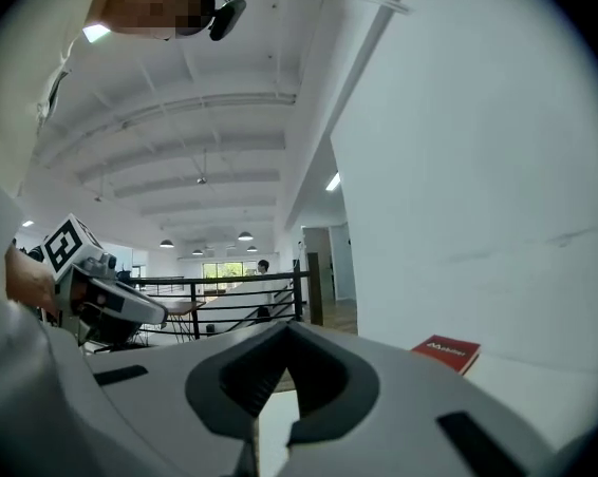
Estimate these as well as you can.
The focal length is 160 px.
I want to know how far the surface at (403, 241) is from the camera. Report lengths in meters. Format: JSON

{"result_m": 0.595}

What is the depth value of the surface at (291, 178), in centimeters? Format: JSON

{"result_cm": 250.4}

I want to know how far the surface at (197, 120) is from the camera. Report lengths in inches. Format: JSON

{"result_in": 77.8}

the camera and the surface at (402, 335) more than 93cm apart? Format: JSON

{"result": false}

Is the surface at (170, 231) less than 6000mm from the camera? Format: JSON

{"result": true}

